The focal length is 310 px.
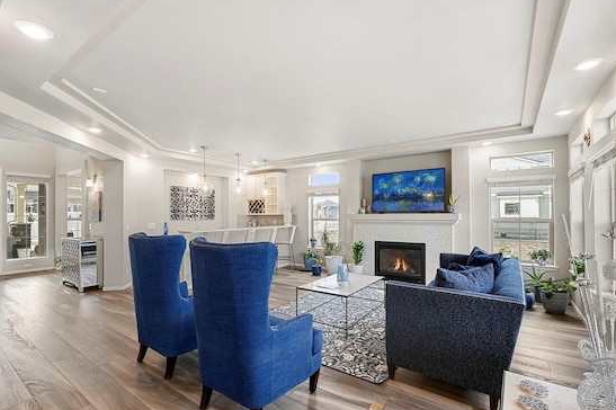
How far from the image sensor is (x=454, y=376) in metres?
2.24

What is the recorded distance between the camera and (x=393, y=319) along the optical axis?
8.14ft

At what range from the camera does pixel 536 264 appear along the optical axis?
195 inches

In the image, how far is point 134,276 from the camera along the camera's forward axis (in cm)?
273

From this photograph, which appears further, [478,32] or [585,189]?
[585,189]

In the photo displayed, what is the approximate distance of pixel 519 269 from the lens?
10.3 feet

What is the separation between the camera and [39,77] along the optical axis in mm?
2665

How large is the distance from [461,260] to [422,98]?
2203 millimetres

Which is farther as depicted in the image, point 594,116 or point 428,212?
point 428,212

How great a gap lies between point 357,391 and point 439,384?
0.68m

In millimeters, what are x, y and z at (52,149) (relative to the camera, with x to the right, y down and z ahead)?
(-6458, -1400, 7762)

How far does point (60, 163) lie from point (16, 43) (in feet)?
22.8

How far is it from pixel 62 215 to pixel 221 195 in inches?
159

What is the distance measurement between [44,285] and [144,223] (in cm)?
227

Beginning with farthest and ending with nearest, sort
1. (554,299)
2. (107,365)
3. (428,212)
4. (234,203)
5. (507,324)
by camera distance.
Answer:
(234,203) > (428,212) > (554,299) > (107,365) > (507,324)

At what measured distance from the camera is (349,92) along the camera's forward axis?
340 centimetres

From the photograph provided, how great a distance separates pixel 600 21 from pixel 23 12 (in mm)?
3555

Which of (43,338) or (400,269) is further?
(400,269)

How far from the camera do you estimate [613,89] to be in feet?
9.02

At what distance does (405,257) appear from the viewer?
622cm

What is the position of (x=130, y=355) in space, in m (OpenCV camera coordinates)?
(-1.73, 1.46, 2.96)

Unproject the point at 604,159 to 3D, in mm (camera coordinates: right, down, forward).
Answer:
(2902, -444, 3067)

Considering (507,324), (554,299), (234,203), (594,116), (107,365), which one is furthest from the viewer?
(234,203)
